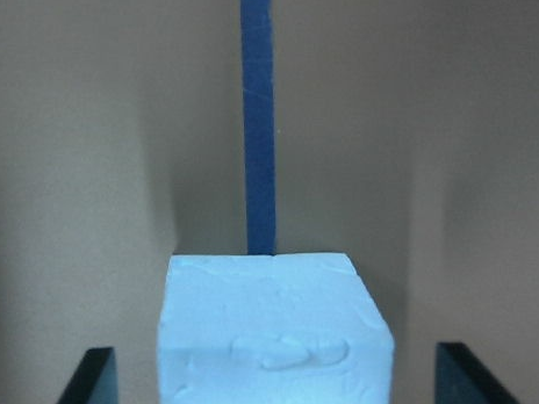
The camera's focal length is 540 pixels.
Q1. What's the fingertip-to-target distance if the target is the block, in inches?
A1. 1.4

